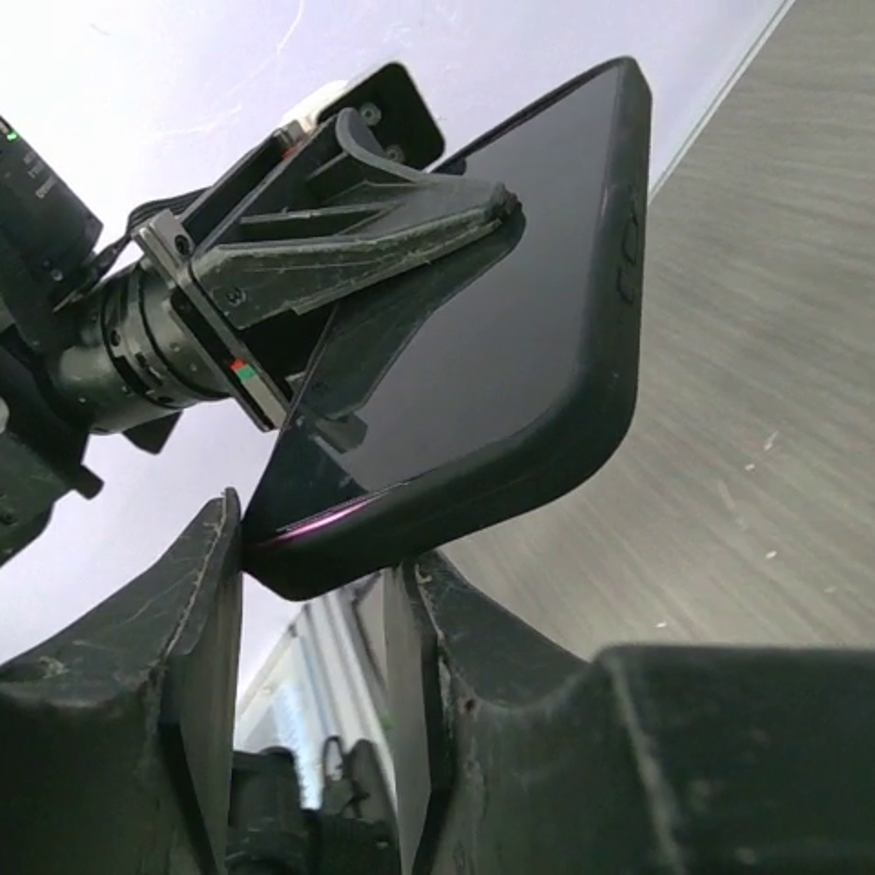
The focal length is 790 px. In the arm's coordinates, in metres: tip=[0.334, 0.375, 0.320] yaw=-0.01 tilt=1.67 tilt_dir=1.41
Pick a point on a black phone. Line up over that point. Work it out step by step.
Black phone: at (467, 392)
Spot straight below the gripper: (318, 529)
Gap right in the image: about 0.043 m
Gap up in the image: about -0.007 m, after correcting for the viewing angle (in raw pixels, the point is above the landing spot)
Image right, in the arm's axes = (cos(yaw), sin(yaw)) = (cos(-0.01), sin(-0.01)) = (1.000, -0.010)
Image up, in the arm's axes = (-sin(yaw), cos(yaw)) = (0.010, 1.000)
Move = gap right * image right + gap up * image up = 0.043 * (1.000, -0.010) + (-0.007) * (0.010, 1.000) = (0.043, -0.007) m
Goal = tip + move = (0.334, 0.375) + (0.043, -0.007) = (0.377, 0.368) m
Length of the move = sqrt(0.043^2 + (-0.007)^2) = 0.044 m
Already lined up (within 0.02 m)? 0.044 >= 0.02, so no
